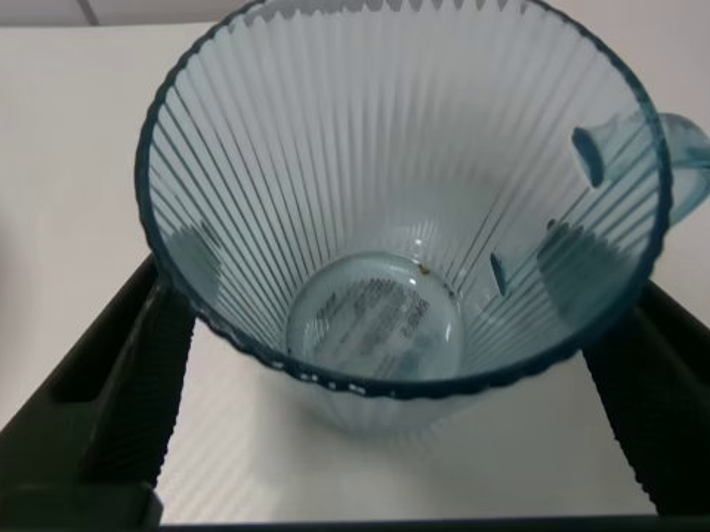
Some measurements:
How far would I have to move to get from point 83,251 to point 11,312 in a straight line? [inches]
Straight line: 1.4 inches.

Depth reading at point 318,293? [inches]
It's 6.5 inches away.

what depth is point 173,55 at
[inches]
About 9.7 inches from the camera.

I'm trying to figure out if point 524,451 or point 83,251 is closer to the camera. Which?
Point 524,451, it seems.

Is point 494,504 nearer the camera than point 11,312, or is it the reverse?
Point 494,504.

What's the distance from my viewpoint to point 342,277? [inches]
Somewhere near 6.5 inches.

